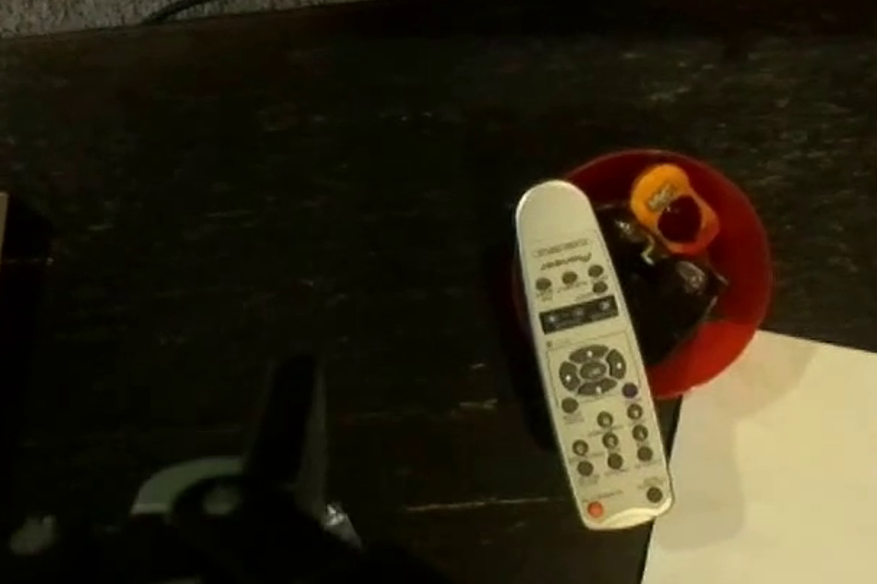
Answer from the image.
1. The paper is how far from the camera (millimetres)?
549 millimeters
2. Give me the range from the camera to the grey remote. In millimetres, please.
486 millimeters
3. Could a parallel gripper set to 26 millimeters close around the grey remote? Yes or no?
no
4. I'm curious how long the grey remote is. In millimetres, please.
166 millimeters
